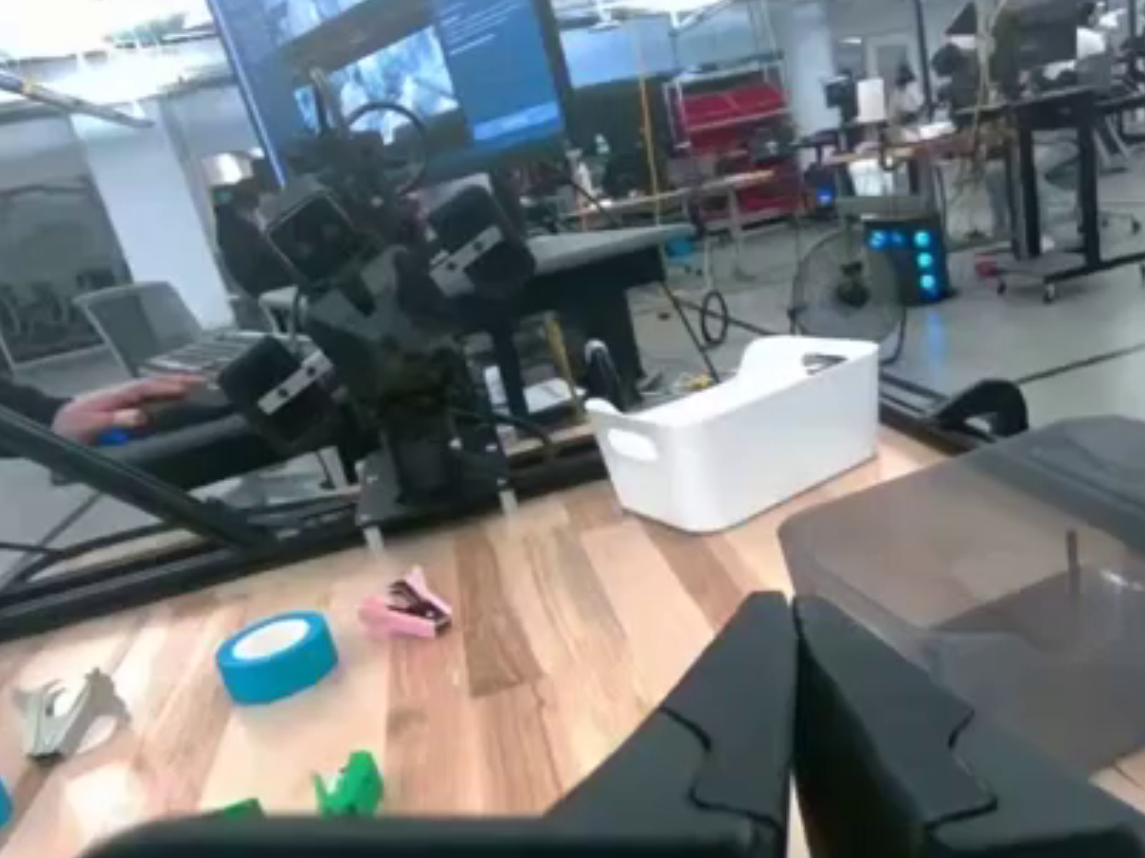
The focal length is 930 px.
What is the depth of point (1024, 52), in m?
4.246
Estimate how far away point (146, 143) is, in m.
3.794
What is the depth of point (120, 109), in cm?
375.4
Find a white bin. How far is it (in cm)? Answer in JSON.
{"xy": [711, 455], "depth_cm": 59.4}
